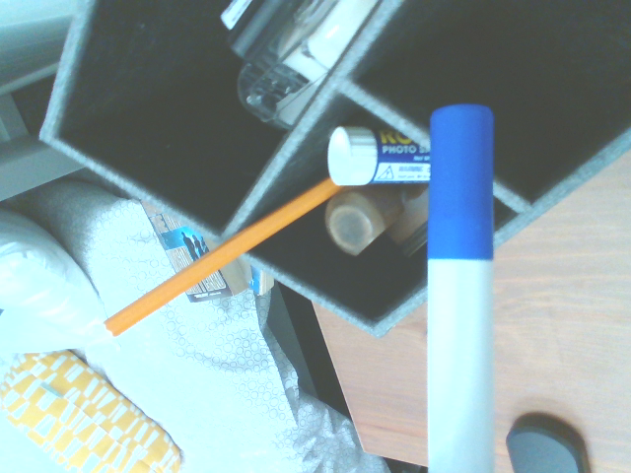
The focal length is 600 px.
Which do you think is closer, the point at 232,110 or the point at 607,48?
the point at 607,48

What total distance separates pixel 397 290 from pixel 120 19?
14.6cm

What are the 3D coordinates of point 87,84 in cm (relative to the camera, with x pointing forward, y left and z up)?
(21.0, 8.0, 5.1)

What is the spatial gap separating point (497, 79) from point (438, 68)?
0.03m

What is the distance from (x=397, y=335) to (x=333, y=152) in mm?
181

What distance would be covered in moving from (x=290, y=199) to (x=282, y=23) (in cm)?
6.6

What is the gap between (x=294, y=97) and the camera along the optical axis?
9.05 inches

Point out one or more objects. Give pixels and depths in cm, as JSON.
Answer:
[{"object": "small brownish bottle", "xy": [356, 220], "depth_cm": 21.6}, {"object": "blue label", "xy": [384, 157], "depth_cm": 20.1}, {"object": "orange pencil", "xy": [222, 254], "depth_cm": 22.3}]

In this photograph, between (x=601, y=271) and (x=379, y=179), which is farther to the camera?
(x=601, y=271)

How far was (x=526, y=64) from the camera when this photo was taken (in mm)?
239

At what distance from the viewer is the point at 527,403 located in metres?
0.32

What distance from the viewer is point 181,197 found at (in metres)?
0.23

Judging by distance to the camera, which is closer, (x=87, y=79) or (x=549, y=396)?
(x=87, y=79)

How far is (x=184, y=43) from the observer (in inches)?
9.29

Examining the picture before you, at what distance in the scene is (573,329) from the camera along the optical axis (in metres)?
0.28

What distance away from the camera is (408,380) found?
36.6cm

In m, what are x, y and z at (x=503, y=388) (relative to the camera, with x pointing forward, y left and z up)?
(0.326, -0.101, -0.086)

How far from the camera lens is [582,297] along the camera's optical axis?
0.27 m
